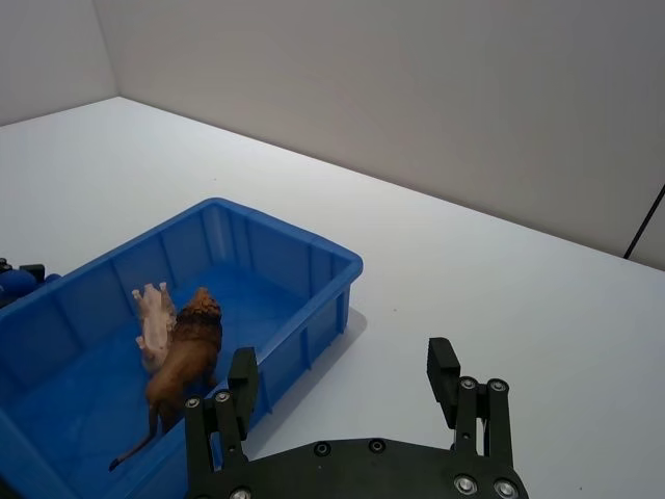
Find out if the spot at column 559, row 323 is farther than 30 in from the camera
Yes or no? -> No
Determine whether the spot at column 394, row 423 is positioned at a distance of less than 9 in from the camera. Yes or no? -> No
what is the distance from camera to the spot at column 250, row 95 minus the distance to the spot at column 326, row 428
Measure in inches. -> 14 in
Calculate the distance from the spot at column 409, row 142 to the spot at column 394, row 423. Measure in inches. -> 14 in
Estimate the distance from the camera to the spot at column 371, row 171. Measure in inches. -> 23 in
